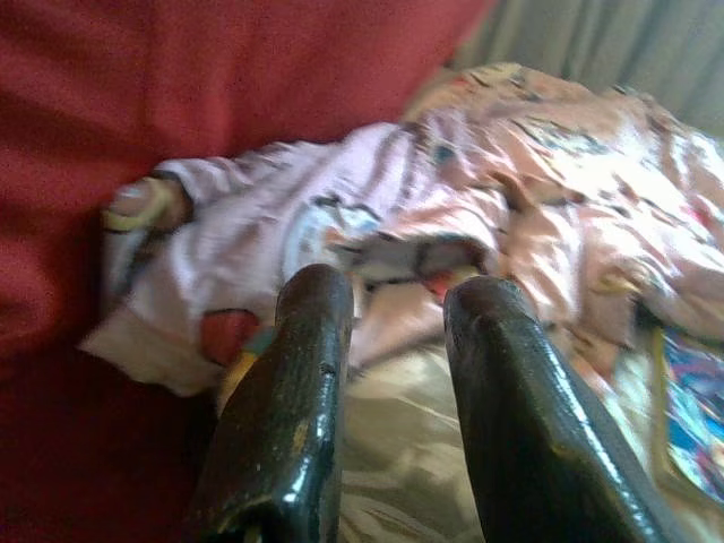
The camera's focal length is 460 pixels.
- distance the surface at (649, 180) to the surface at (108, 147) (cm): 93.4
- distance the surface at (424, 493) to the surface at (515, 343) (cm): 35.9
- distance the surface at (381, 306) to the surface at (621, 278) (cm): 23.9
